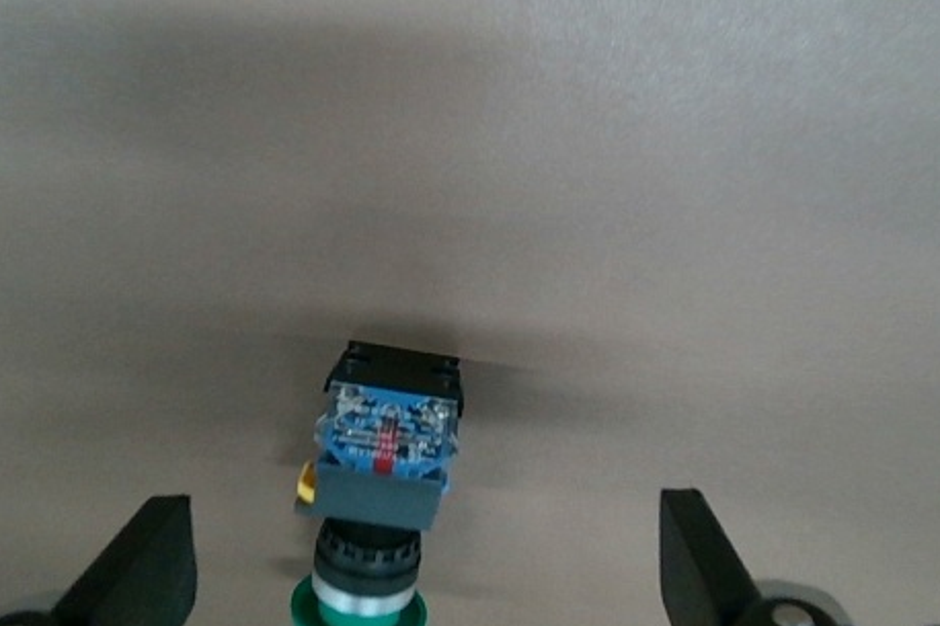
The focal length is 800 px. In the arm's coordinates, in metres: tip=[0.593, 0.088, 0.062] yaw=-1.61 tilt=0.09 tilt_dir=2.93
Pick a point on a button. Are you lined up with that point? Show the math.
Button: pixel (378, 491)
Spot straight below the gripper: (436, 428)
Offset right in the image ≈ -0.013 m
Offset up in the image ≈ -0.015 m
Image right, in the arm's axes = (cos(yaw), sin(yaw)) = (cos(-1.61), sin(-1.61)) = (-0.039, -0.999)
Image up, in the arm's axes = (-sin(yaw), cos(yaw)) = (0.999, -0.039)
Move = offset right * image right + offset up * image up = -0.013 * (-0.039, -0.999) + (-0.015) * (0.999, -0.039) = (-0.014, 0.014) m
Goal = tip + move = (0.593, 0.088) + (-0.014, 0.014) = (0.579, 0.102) m
Distance to move = sqrt((-0.014)^2 + 0.014^2) = 0.01980 m
Lined up (within 0.02 m)? 0.01980 < 0.02, so yes
